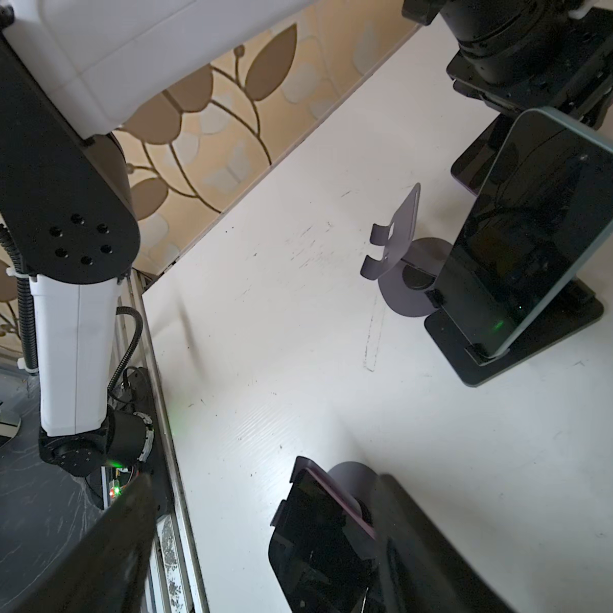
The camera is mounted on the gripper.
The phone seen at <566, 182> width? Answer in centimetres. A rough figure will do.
7 cm.
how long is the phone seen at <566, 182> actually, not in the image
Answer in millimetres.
140 mm.
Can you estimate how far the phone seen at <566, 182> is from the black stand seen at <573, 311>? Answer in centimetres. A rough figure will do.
15 cm.
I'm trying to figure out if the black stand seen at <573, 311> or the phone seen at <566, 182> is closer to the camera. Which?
The phone.
